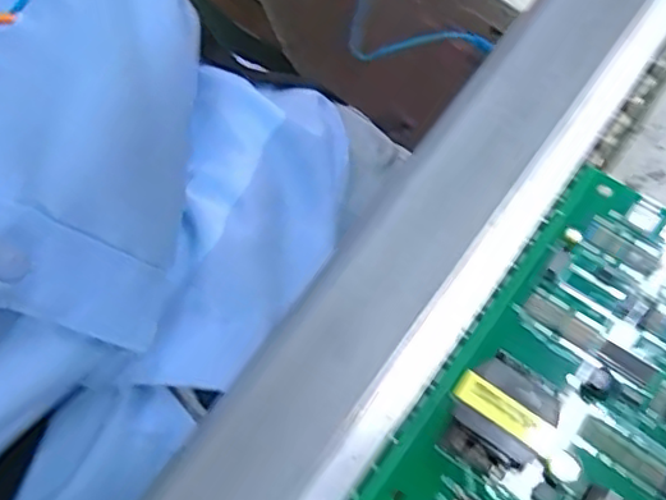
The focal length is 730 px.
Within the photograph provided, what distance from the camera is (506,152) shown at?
236mm

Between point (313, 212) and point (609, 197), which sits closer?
point (609, 197)

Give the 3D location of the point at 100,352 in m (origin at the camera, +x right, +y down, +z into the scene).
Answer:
(-0.077, 0.034, 0.266)

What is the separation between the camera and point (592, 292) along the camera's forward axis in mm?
223

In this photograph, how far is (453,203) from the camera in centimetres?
24.3

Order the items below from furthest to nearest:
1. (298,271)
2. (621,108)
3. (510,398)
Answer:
(298,271) → (621,108) → (510,398)

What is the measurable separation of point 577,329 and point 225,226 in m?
0.168

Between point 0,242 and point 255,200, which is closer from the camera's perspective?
point 0,242

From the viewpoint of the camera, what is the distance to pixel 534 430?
0.194 meters

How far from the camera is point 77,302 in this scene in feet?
0.803

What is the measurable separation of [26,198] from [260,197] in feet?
0.450

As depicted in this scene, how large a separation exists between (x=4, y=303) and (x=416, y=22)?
52.9 cm

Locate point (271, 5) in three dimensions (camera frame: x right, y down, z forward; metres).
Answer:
(-0.069, -0.291, 0.878)

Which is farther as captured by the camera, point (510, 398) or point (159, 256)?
point (159, 256)

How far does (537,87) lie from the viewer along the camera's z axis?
24.0 centimetres

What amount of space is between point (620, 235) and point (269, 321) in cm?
15.3

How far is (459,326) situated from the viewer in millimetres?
232

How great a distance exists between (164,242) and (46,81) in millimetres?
67

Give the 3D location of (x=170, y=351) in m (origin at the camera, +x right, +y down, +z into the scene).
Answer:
(-0.063, 0.040, 0.309)

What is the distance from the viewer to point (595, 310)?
220 mm

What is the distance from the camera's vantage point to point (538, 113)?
234 mm

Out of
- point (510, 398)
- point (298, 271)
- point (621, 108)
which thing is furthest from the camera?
point (298, 271)
